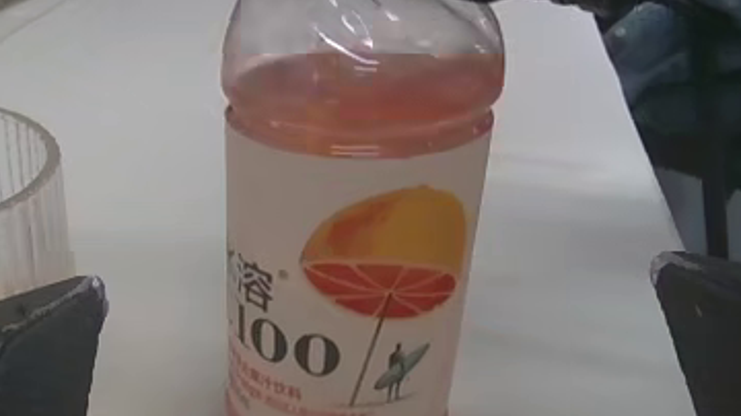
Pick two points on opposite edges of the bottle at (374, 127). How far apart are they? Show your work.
True size ≈ 5.6 cm
Opposite edges: (227, 126), (490, 128)
Size in the image = √((490 − 227)² + (128 − 126)²) = 263 px
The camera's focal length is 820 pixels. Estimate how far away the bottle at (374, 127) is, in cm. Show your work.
Depth = focal length × true size ÷ size in the image = 820 × 5.6 ÷ 263 = 17.5 cm
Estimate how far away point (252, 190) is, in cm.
17.5
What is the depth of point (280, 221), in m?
0.174
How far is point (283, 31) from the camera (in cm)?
16.4
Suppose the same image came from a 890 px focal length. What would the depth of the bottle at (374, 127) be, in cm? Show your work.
Depth = focal length × true size ÷ size in the image = 890 × 5.6 ÷ 263 = 19.0 cm
